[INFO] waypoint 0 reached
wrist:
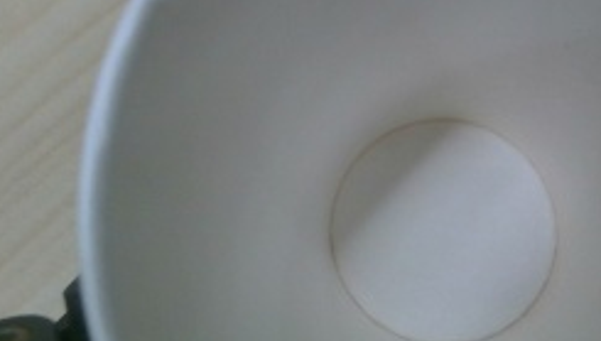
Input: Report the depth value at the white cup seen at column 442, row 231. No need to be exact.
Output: The depth is 13 centimeters.
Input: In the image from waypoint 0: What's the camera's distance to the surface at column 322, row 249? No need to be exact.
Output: The depth is 11 centimeters.
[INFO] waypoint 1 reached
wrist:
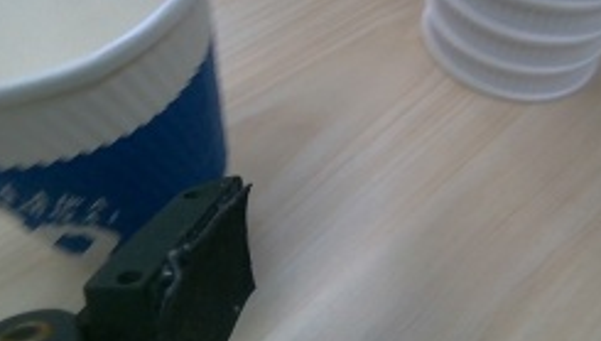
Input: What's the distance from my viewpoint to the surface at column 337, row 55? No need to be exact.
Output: I'd estimate 23 centimeters.
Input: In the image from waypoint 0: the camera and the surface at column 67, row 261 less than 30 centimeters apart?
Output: Yes.
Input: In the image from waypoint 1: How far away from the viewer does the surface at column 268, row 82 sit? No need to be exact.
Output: 22 centimeters or so.
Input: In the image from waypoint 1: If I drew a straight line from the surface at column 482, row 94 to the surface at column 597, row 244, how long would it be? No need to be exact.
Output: I get 7 centimeters.
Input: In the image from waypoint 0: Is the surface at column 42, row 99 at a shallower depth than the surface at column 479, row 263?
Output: No.
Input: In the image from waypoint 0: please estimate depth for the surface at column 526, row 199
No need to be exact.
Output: It's about 13 centimeters away.
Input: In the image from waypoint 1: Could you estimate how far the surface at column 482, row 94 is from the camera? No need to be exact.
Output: Depth: 21 centimeters.
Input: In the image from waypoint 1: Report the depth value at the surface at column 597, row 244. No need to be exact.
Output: About 17 centimeters.
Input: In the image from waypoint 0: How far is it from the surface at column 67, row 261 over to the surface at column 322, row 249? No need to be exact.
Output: About 8 centimeters, straight-line.
